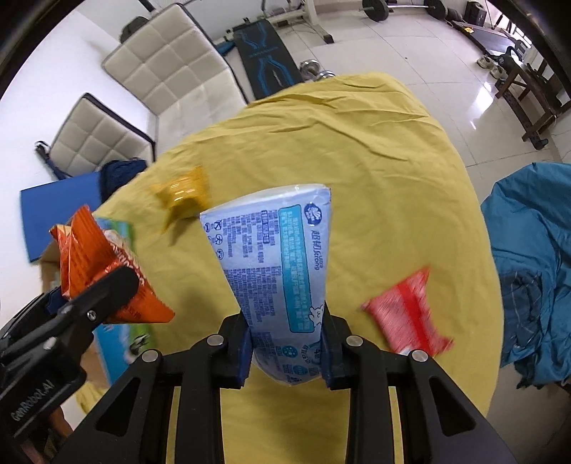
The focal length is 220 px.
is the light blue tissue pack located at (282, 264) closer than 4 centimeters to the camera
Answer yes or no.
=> No
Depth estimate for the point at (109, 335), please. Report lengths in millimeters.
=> About 208 millimeters
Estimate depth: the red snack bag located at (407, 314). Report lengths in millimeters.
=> About 180 millimeters
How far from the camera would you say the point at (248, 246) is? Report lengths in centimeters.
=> About 8.7 centimeters
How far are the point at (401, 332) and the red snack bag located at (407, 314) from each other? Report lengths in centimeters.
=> About 1.8 centimeters
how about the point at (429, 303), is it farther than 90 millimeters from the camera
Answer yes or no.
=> Yes
